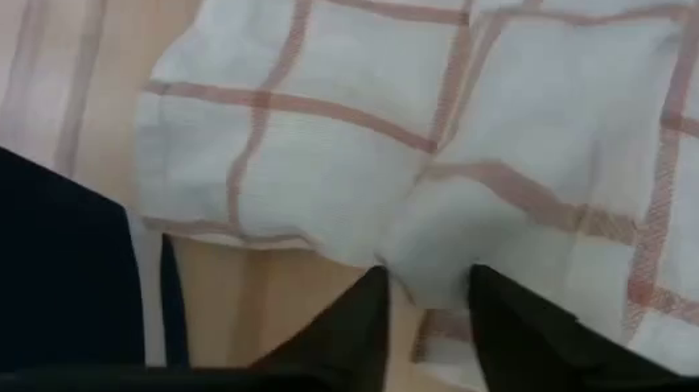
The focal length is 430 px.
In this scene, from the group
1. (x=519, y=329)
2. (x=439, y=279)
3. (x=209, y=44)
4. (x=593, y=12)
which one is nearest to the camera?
(x=519, y=329)

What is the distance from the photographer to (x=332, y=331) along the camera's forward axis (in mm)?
69

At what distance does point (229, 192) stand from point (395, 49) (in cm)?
8.4

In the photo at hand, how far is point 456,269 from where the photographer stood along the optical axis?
121 mm

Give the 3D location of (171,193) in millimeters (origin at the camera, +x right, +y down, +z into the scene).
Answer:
(-69, -1, 172)

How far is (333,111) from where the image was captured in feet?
0.532

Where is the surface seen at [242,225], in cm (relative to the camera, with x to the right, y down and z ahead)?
(-4.0, 1.1, 16.4)

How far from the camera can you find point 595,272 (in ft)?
0.421

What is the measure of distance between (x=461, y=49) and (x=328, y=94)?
5.3 cm

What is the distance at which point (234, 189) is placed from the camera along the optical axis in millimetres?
162

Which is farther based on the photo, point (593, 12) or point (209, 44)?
point (209, 44)

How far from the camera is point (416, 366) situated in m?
0.163

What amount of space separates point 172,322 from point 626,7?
8.70 inches

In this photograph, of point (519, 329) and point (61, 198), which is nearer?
point (519, 329)

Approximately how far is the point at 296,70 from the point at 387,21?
41 millimetres

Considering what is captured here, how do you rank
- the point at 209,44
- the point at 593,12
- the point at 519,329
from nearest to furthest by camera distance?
the point at 519,329 → the point at 593,12 → the point at 209,44

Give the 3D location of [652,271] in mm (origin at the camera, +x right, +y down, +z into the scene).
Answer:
(100, 25, 132)

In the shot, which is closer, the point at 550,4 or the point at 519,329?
the point at 519,329

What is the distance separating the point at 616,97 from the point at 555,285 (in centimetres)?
6.7

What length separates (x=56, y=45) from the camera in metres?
0.246

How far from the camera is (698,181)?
134 mm

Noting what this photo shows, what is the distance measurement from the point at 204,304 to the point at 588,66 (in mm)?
180

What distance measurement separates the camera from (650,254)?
0.133m
